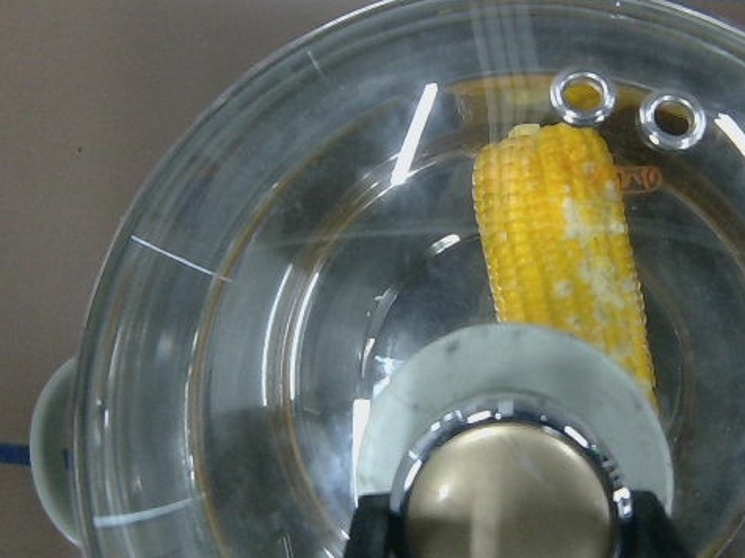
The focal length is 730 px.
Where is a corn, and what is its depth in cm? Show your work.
Location: (548, 199)
Edges: (491, 285), (633, 257)
Size in pixels = √((633 − 491)² + (285 − 257)²) = 145 px
Real size ≈ 4.9 cm
Depth = focal length × real size / size in pixels = 730 × 4.9 / 145 = 24.7 cm
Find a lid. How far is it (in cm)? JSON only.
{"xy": [697, 202], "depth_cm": 24.6}
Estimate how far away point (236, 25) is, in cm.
34.7
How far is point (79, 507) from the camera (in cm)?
19.6
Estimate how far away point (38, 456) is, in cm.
22.7
